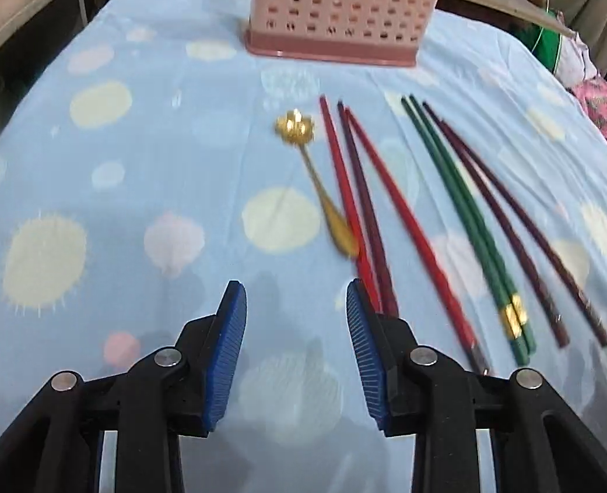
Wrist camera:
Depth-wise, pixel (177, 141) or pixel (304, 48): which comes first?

Pixel (177, 141).

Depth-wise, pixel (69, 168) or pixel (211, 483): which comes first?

Pixel (211, 483).

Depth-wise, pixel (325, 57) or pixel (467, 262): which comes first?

Pixel (467, 262).

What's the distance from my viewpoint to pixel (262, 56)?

29.6 cm.

